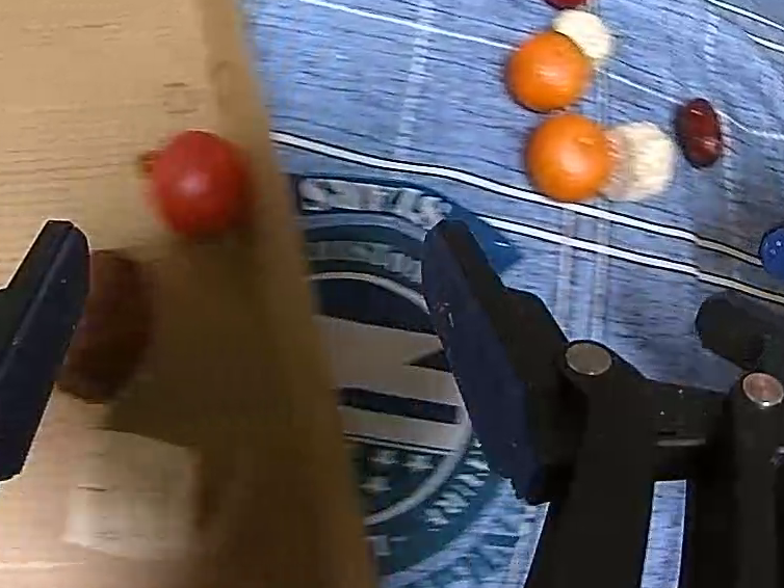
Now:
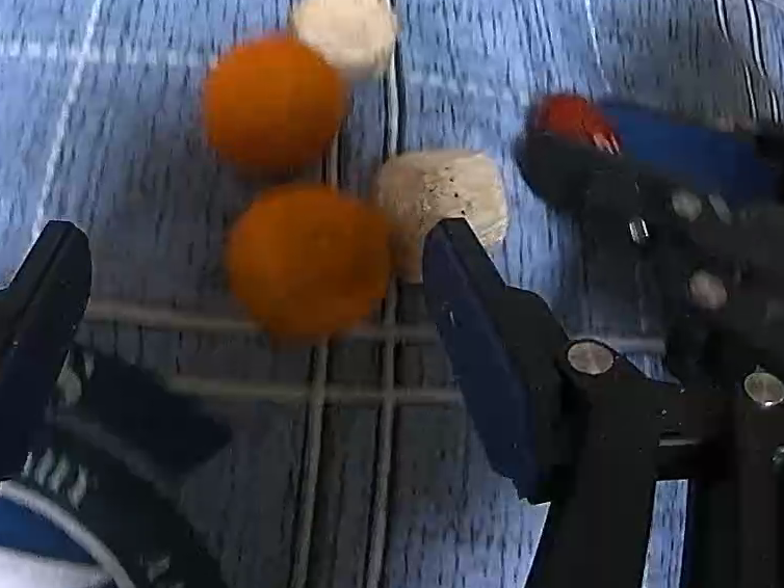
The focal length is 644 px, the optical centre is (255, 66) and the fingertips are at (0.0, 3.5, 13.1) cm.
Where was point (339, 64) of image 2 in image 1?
[589, 57]
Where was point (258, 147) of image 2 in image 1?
[545, 96]
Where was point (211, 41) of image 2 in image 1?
[501, 32]
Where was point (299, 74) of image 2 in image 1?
[573, 55]
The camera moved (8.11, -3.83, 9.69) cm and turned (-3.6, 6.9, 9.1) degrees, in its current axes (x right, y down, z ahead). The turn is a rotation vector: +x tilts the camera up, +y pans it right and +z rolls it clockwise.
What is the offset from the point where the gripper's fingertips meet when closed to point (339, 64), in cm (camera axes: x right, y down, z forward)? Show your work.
In image 1: (589, 57)
Lens distortion: too large to triangulate
Depth by eye ≈ 15.5 cm
Right of the camera = (x − centre x) × depth / focal length = (339 − 255) × 15.5 / 644 = 2.0 cm
Down from the camera = (y − centre y) × depth / focal length = (64 − 66) × 15.5 / 644 = 0.0 cm
Offset = (right, down, depth) − fingertips = (2.0, 0.0, 15.5) − (0.0, 3.5, 13.1) = (2.0, -3.5, 2.4) cm
Between the fingers? no
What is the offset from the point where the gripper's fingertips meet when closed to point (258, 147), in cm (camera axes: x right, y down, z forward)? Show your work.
In image 1: (545, 96)
Lens distortion: too large to triangulate
Depth by eye ≈ 14.0 cm
Right of the camera = (x − centre x) × depth / focal length = (258 − 255) × 14.0 / 644 = 0.1 cm
Down from the camera = (y − centre y) × depth / focal length = (147 − 66) × 14.0 / 644 = 1.8 cm
Offset = (right, down, depth) − fingertips = (0.1, 1.8, 14.0) − (0.0, 3.5, 13.1) = (0.1, -1.7, 0.9) cm
Between the fingers? maybe
